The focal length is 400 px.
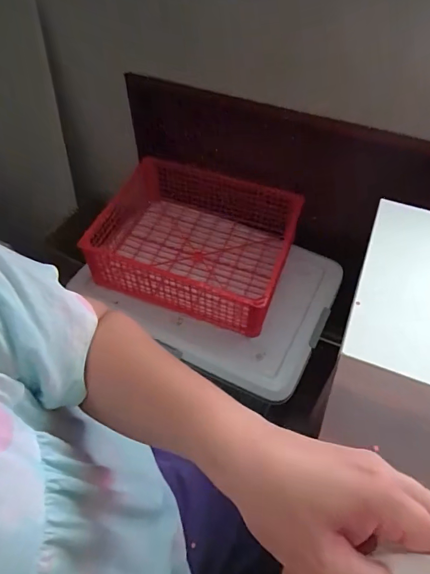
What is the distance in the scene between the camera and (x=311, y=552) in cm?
19.6

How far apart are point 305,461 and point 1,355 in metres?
0.19

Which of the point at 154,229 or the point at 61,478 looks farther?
the point at 154,229

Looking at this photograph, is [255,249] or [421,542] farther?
[255,249]

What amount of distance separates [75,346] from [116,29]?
2.379ft

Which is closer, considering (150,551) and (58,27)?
(150,551)

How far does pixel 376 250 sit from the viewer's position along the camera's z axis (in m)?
0.54

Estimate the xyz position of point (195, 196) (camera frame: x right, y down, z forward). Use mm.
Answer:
(-54, -245, 1088)

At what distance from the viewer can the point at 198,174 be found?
1018mm

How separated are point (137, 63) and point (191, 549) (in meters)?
0.86

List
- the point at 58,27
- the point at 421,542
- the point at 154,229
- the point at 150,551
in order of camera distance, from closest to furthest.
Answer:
the point at 421,542, the point at 150,551, the point at 58,27, the point at 154,229

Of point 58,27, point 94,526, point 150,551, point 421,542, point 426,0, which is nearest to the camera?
point 421,542

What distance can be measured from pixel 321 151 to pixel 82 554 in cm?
84.6

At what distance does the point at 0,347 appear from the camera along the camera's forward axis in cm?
24.5

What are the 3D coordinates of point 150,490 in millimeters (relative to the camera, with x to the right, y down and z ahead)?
(-69, 221, 436)

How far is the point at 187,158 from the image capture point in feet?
3.23

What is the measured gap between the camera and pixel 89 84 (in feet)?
3.03

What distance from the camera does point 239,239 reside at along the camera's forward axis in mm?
1070

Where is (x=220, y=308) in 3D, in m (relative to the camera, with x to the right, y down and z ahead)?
(0.013, 0.048, 0.913)

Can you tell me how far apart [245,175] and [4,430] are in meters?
0.87

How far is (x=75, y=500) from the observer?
10.61 inches

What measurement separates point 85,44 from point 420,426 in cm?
91.8

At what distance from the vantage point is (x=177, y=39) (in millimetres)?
714
